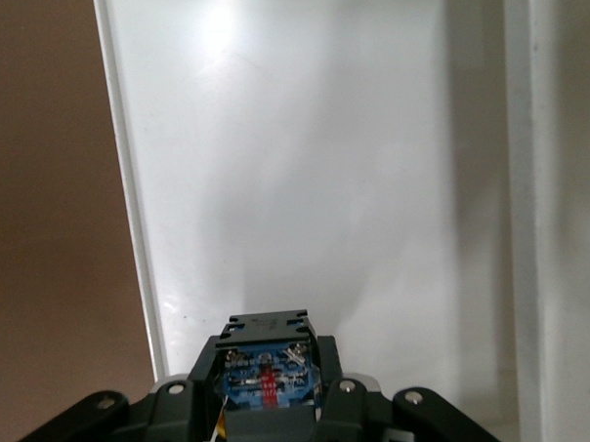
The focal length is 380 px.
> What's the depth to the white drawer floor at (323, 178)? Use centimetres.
Maybe 18.6 centimeters.
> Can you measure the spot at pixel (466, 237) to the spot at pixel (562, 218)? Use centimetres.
Best guess: 7.4 centimeters.
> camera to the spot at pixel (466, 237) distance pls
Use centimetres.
It's 19.2 centimeters away.
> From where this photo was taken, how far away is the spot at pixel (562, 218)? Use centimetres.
I'd estimate 11.9 centimeters.
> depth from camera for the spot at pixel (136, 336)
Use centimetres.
Approximately 34.2 centimeters.
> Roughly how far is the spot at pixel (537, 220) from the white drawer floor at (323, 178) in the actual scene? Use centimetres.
Roughly 9.4 centimeters.
